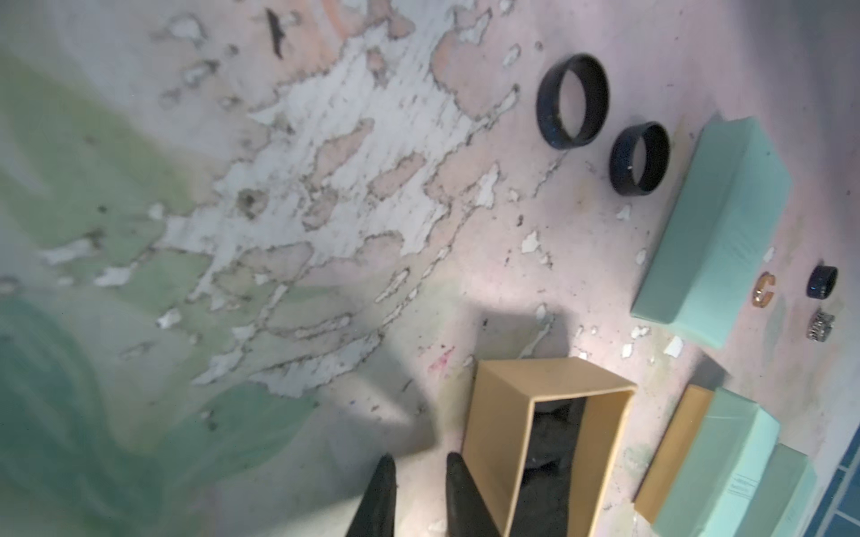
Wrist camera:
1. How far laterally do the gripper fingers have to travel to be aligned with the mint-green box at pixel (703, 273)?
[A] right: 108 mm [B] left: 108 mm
[A]
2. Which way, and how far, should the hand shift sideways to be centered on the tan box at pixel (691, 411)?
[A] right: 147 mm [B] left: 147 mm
[A]
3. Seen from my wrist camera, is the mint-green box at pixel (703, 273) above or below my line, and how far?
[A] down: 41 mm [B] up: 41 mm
[B]
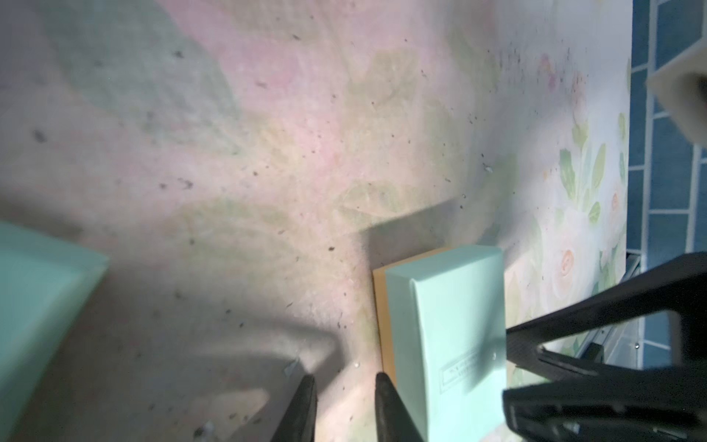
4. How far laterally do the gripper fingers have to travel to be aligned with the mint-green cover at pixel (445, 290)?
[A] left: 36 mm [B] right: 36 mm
[B]
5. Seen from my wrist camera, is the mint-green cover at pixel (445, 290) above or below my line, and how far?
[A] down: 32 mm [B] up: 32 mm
[B]
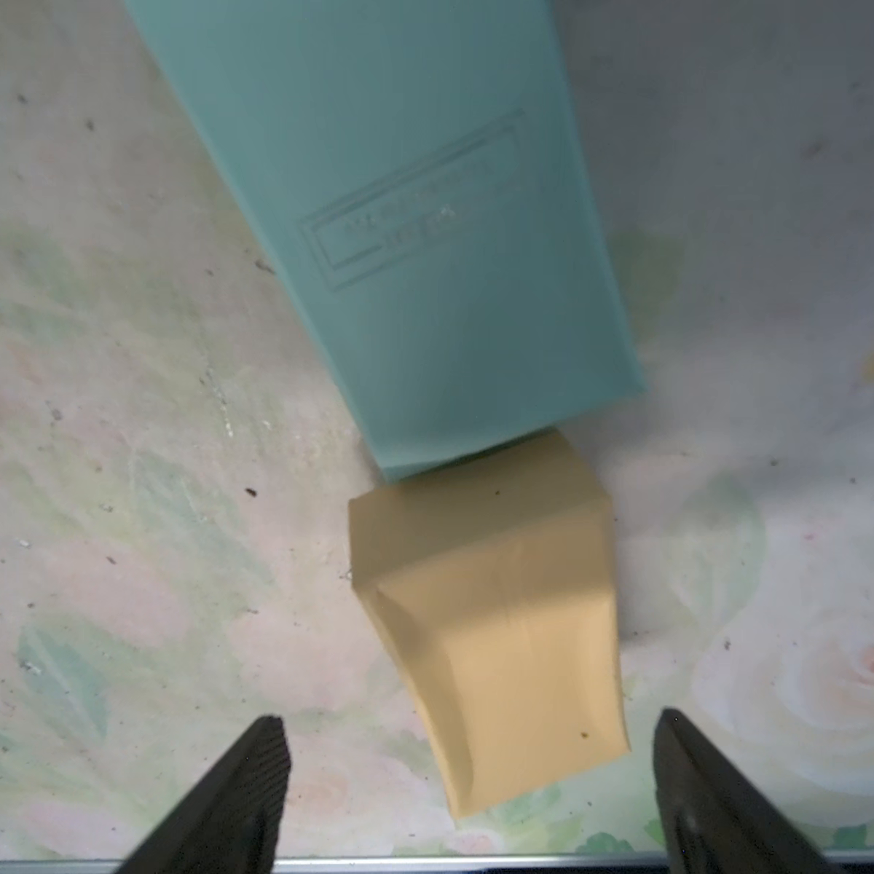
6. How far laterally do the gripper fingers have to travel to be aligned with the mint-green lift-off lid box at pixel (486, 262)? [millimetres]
Right: 4 mm.
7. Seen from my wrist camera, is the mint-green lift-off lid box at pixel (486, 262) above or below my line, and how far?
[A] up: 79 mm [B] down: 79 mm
[A]
